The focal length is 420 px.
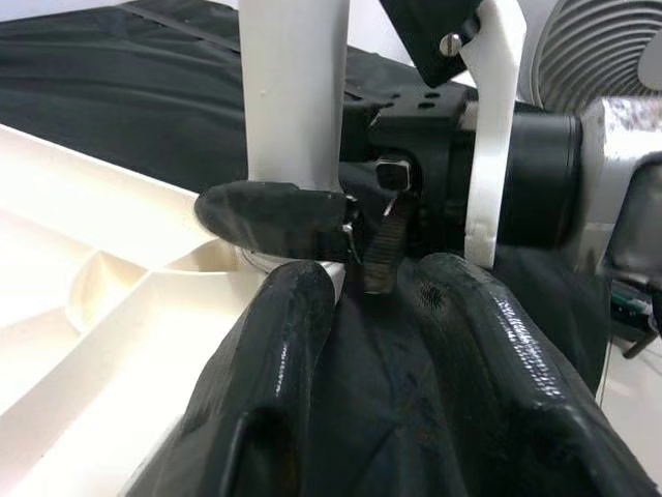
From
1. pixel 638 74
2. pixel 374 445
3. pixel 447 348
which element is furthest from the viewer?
pixel 638 74

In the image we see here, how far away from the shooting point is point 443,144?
5.15 inches

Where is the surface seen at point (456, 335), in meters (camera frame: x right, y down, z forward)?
(0.020, 0.015, 0.071)

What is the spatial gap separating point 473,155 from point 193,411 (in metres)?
0.106

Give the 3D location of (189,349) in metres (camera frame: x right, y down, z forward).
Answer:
(-0.059, 0.042, 0.171)

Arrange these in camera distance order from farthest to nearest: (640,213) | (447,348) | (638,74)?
(638,74) > (640,213) > (447,348)

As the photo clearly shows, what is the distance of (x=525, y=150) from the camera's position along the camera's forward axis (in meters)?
0.126

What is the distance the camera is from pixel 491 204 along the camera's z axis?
0.120 m

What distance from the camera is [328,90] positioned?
144 mm

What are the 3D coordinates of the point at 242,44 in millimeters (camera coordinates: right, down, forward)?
(-31, -68, 141)

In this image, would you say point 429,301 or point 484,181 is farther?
point 484,181

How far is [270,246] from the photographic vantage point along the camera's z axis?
0.143 m

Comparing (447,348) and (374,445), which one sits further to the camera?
(374,445)

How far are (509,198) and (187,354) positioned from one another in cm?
13.3

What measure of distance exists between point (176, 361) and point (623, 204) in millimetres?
163

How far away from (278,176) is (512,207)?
0.266ft

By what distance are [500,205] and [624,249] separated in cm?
3.8

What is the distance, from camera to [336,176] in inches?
6.55

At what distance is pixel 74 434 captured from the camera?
14.5 cm

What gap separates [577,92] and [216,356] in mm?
485

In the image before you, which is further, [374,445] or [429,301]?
[374,445]

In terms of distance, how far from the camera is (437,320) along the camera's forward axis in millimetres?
80

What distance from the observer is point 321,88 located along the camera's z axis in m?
0.142
